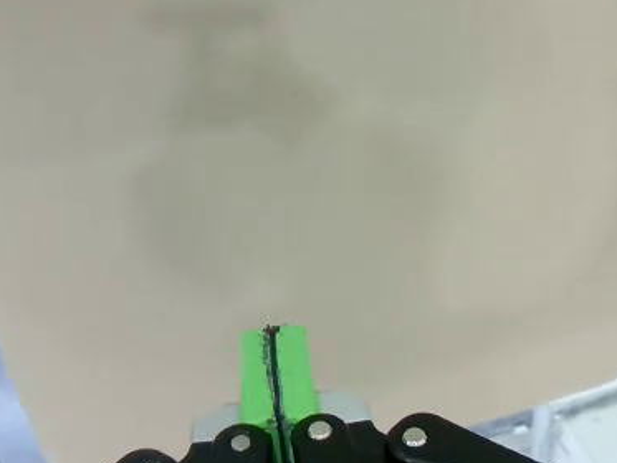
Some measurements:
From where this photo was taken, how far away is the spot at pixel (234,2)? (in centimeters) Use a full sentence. Measured from the camera, the spot at pixel (234,2) is 40.4 cm away.
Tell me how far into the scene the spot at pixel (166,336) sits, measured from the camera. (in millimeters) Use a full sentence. Measured from the camera, the spot at pixel (166,336) is 490 mm away.
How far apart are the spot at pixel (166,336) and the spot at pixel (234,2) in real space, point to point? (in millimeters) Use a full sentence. The 3D distance between the spot at pixel (166,336) and the spot at pixel (234,2) comes to 275 mm.
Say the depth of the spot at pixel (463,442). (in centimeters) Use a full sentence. The camera is separated from the spot at pixel (463,442) by 10.2 cm.
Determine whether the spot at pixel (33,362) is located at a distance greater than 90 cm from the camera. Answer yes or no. no
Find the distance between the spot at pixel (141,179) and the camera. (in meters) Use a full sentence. The estimated depth of the spot at pixel (141,179) from the camera is 0.442 m.
